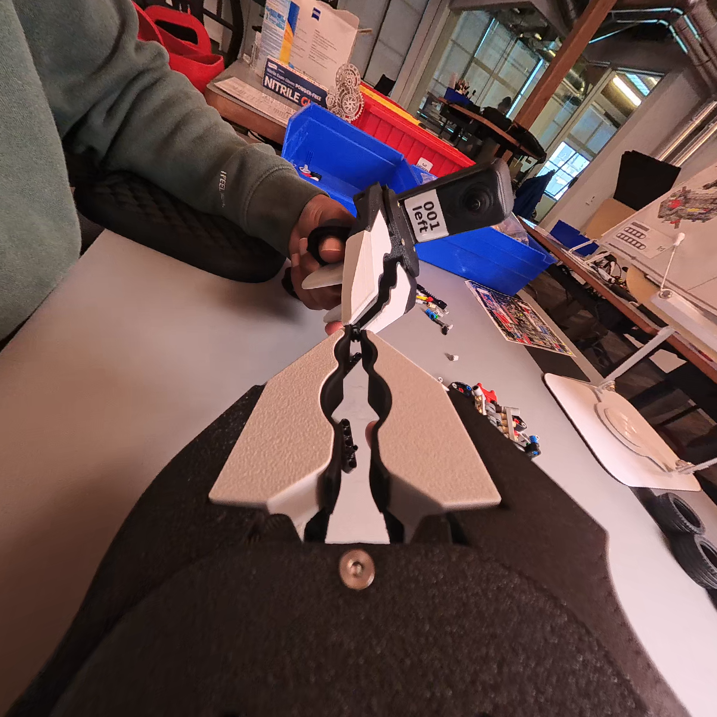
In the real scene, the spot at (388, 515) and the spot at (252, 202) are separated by 30 cm, point to point.
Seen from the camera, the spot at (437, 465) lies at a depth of 7 cm.
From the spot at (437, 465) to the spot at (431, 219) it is 24 cm.
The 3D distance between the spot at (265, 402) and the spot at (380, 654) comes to 6 cm.
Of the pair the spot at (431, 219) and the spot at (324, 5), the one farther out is the spot at (324, 5).
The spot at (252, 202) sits 29 cm from the camera.
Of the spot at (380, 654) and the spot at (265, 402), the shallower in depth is the spot at (380, 654).
